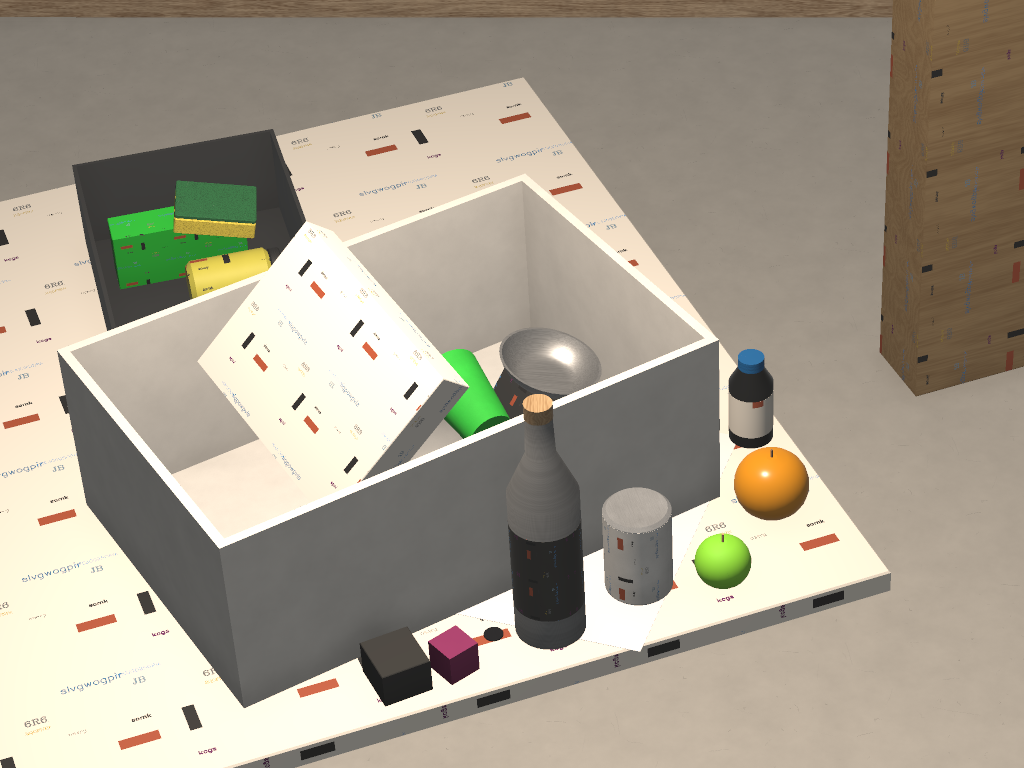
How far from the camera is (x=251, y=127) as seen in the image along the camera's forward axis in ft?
16.75

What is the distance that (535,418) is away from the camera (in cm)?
272.1

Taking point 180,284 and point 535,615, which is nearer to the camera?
point 535,615

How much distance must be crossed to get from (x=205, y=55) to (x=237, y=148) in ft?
6.13

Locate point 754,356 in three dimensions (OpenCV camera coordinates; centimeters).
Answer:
(27.4, -3.1, 308.1)

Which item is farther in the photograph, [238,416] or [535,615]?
[238,416]

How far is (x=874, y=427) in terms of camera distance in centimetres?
430.2

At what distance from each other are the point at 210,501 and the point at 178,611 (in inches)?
8.15

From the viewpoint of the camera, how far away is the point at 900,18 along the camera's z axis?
4042 mm

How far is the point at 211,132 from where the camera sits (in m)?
5.10

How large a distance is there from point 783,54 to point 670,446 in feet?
7.77

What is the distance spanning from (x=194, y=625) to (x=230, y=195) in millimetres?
692

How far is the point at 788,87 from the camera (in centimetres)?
511.9

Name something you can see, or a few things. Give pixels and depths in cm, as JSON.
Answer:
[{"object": "box", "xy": [396, 666], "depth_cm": 281.3}, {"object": "bottle", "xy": [751, 401], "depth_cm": 308.8}]

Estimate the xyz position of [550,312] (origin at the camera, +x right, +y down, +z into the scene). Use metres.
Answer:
(0.046, -0.085, 3.261)

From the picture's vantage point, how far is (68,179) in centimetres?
499.5

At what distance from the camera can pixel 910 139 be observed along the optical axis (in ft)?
13.51

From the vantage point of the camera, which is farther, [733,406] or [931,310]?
[931,310]
